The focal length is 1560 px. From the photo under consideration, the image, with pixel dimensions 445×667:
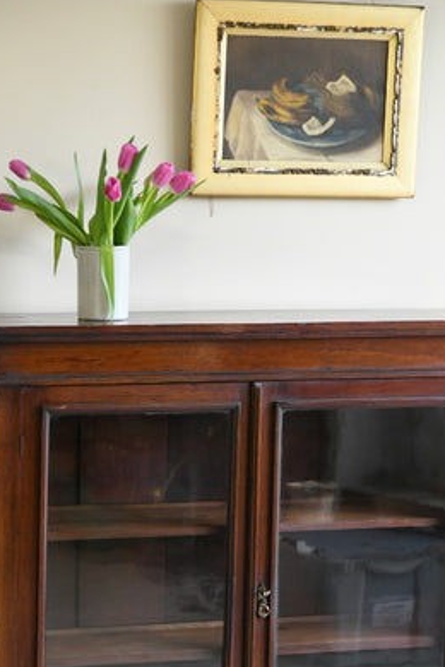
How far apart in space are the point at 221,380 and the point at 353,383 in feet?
1.03

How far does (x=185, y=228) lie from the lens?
381cm

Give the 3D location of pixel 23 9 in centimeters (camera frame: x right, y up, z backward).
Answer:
(-46, 75, -364)

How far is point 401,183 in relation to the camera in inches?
154

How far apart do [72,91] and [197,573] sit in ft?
3.83

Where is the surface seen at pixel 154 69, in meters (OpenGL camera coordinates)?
(-0.16, 0.63, -3.74)

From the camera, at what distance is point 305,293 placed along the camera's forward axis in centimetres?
391

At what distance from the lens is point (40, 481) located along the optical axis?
3.35m

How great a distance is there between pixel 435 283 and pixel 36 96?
1124 millimetres

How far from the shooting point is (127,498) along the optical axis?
3424 mm

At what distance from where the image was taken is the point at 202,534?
3.48m

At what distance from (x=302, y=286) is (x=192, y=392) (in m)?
0.60

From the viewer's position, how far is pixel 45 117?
145 inches

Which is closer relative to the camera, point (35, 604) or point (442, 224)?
point (35, 604)

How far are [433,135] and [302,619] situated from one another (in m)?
1.28

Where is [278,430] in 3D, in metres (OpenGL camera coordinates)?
(0.12, -0.22, -3.49)

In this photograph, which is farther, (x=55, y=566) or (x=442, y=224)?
(x=442, y=224)

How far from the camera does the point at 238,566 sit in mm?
3496

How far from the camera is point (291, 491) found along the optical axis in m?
3.54

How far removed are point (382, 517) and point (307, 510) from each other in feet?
0.60
